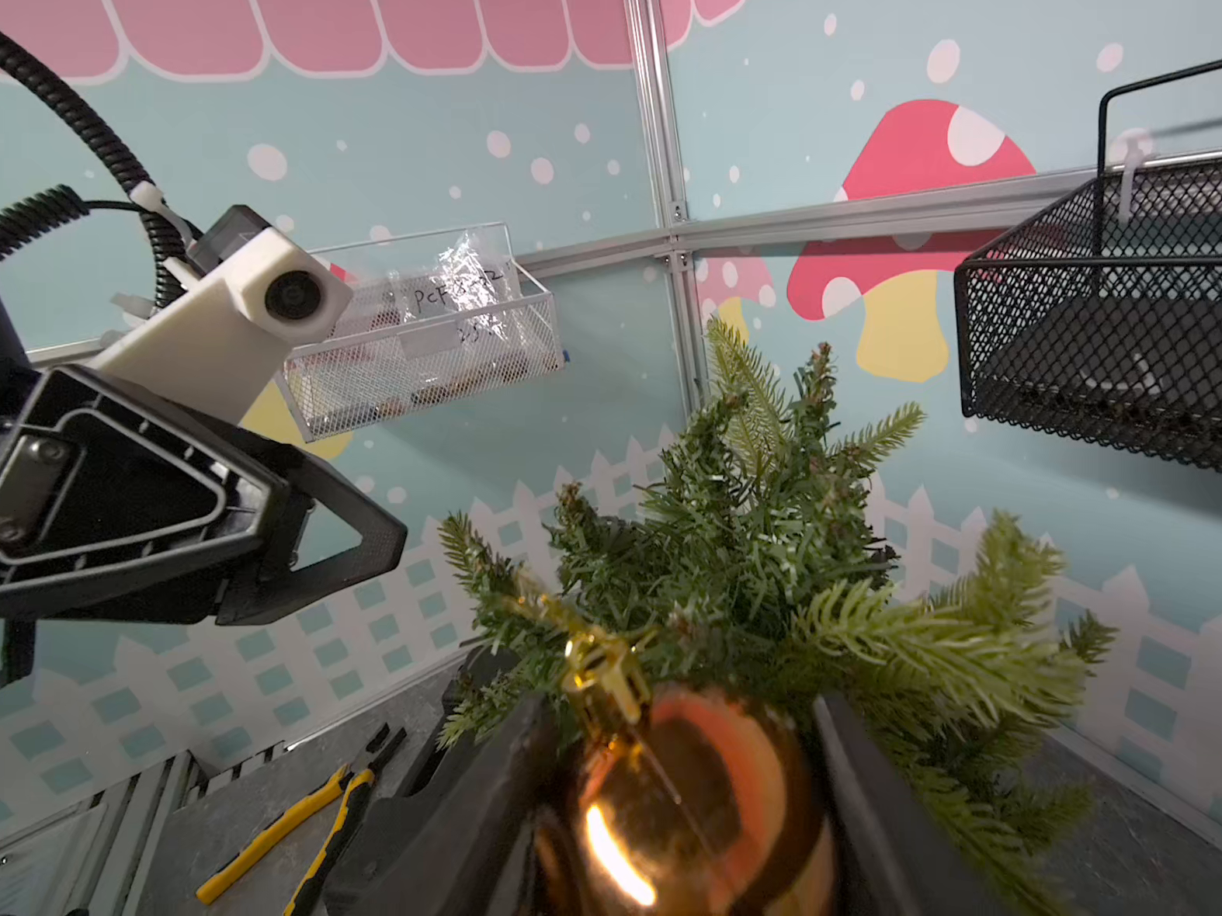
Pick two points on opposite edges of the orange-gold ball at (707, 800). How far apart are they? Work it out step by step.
Physical size: about 3.4 cm
Edges: (567, 800), (817, 800)
Size in pixels = 817 - 567 = 250 px
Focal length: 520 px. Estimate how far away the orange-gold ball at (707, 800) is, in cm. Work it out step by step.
Depth = focal length * physical size / size in pixels = 520 * 3.4 / 250 = 7.1 cm
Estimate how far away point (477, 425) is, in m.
0.685
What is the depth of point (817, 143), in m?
0.535
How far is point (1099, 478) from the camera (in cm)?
40.7
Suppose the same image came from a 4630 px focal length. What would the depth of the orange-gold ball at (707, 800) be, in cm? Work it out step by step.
Depth = focal length * physical size / size in pixels = 4630 * 3.4 / 250 = 63.0 cm
